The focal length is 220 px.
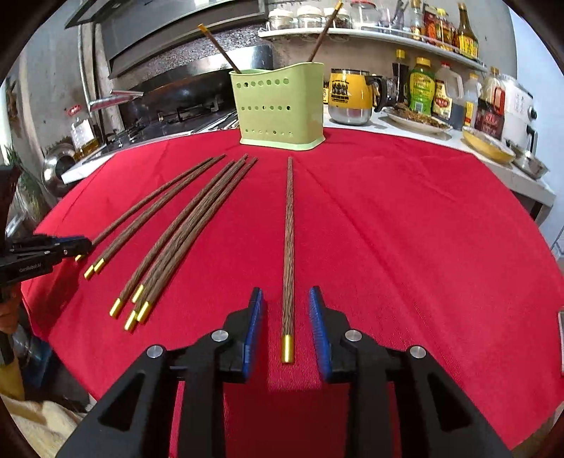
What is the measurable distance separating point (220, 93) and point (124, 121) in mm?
788

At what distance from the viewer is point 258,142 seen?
33.0 centimetres

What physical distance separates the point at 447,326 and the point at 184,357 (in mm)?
148

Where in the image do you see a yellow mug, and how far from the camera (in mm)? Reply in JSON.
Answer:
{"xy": [348, 95], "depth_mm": 366}

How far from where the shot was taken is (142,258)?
6.57 inches

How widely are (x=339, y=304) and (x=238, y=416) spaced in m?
0.089

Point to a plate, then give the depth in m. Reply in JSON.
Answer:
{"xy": [415, 120], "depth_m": 0.412}

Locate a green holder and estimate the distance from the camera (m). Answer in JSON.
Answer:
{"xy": [282, 106], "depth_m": 0.267}

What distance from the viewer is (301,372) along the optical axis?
0.099m

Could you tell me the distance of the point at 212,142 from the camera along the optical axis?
374 mm

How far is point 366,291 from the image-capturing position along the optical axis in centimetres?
13.2

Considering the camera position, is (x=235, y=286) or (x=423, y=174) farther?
(x=423, y=174)

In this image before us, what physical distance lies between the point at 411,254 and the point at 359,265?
47mm

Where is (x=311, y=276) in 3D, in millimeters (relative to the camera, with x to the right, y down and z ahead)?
(18, 23, 145)

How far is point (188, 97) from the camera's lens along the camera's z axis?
0.507 metres

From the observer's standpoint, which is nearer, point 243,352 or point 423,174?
point 243,352

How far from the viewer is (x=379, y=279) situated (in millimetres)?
137

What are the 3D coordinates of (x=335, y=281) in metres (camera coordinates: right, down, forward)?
(0.034, 0.027, 0.140)

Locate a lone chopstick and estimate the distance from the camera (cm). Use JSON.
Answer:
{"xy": [289, 228], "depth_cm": 17.8}

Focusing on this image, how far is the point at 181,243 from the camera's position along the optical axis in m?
0.172
